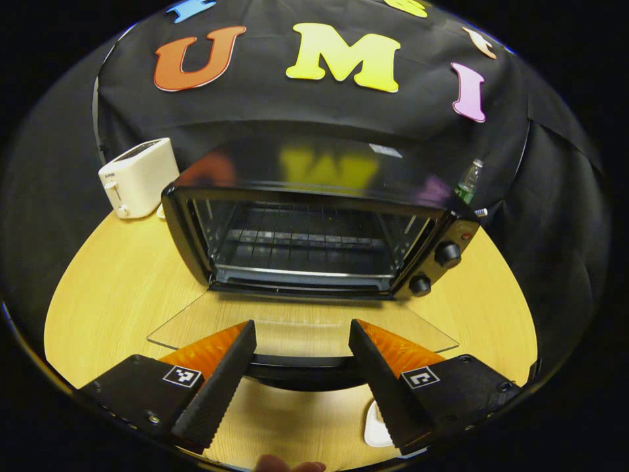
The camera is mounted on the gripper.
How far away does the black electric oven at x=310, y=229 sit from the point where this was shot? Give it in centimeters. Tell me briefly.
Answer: I'd estimate 32.0 cm.
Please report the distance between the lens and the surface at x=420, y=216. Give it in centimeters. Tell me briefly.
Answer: 17.7 cm.
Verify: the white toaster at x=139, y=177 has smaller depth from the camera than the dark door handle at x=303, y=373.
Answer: no
